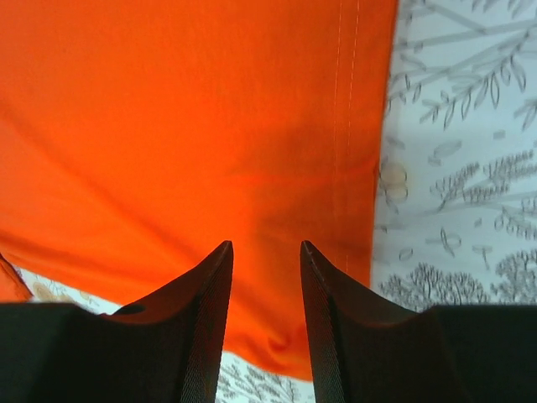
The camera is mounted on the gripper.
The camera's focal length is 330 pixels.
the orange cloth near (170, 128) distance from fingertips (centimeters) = 8.0
